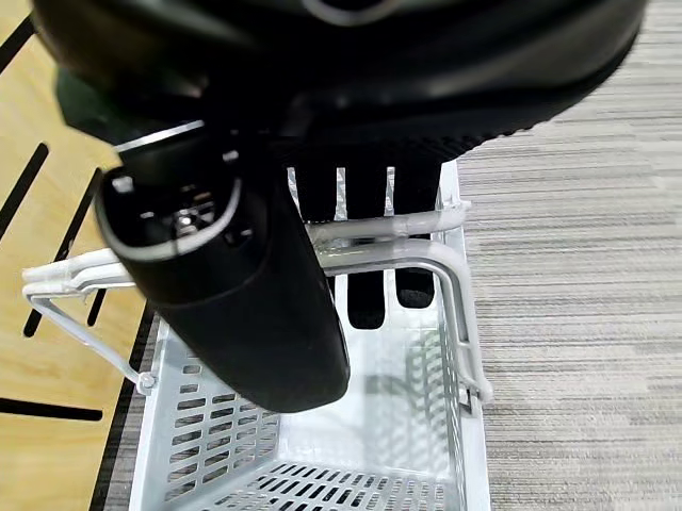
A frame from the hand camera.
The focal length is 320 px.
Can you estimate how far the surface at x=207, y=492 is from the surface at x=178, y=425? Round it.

Measured point to point, the surface at x=178, y=425 and the surface at x=207, y=492 are 8 centimetres apart.

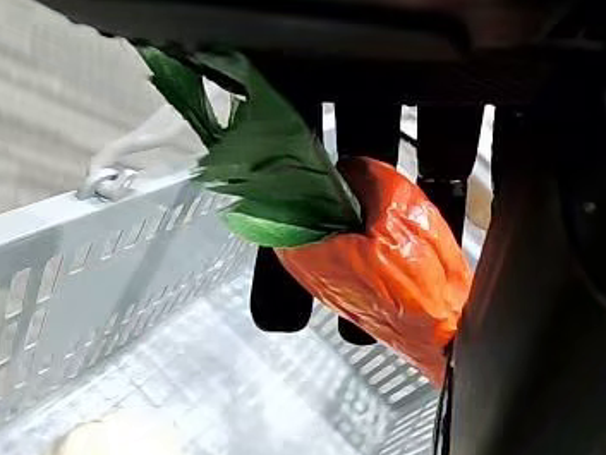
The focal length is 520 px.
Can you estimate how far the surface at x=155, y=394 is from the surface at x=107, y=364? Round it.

Measured point to point, the surface at x=107, y=364 and the surface at x=155, y=394 are 4 centimetres apart.

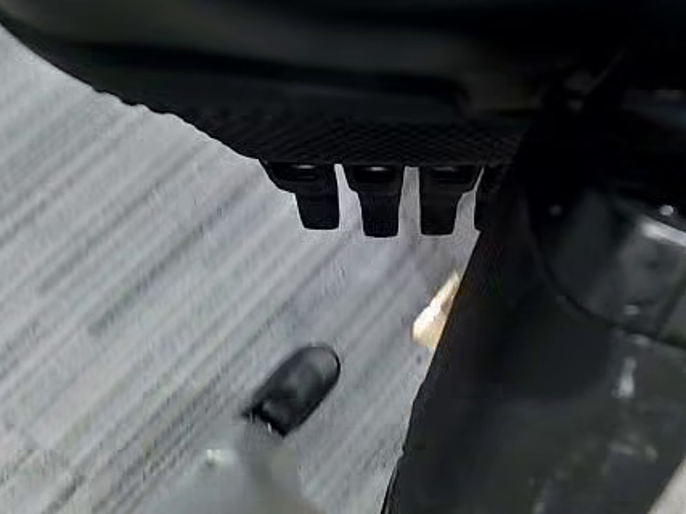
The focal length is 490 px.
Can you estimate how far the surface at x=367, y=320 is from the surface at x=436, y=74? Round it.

Measured point to point, the surface at x=436, y=74 and the surface at x=367, y=320 are 60 centimetres apart.

